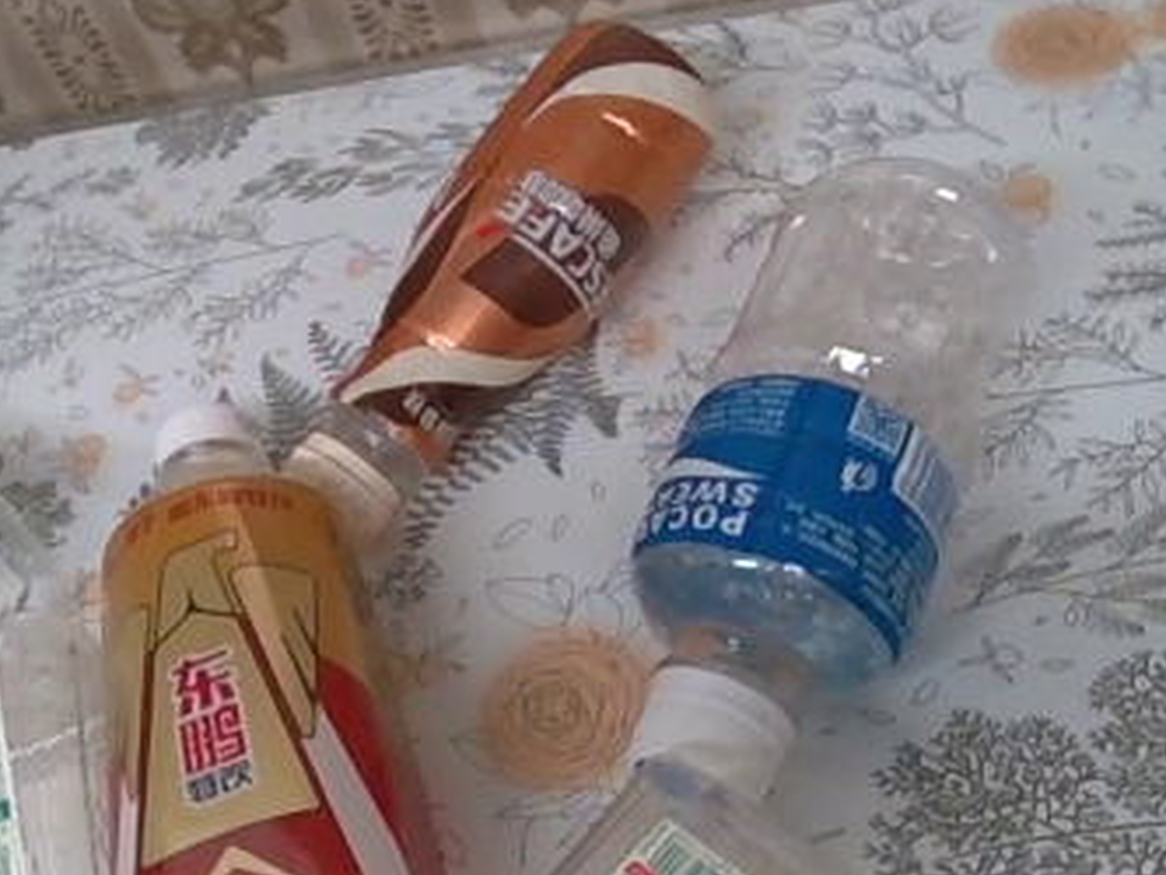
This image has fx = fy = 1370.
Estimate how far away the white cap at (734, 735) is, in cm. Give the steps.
Physical size ≈ 3.0 cm
Opposite edges: (645, 708), (786, 751)
Apparent size = √((786 − 645)² + (751 − 708)²) = 147 px
Distance from the camera = focal length × physical size ÷ apparent size = 1370 × 3.0 ÷ 147 = 28.0 cm
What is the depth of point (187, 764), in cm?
28.6
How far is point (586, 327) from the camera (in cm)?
39.5
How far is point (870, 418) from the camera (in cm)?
29.0
